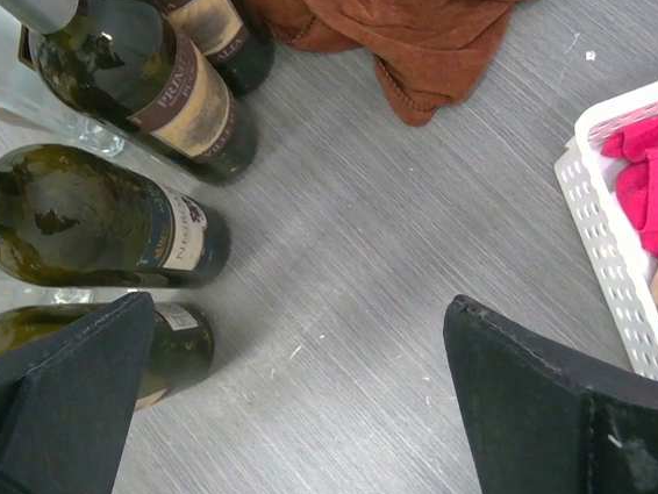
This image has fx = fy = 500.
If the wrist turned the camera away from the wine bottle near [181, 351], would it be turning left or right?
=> right
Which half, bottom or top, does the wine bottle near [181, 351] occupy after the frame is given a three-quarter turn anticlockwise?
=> top
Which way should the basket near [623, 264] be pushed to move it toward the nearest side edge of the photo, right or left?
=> right
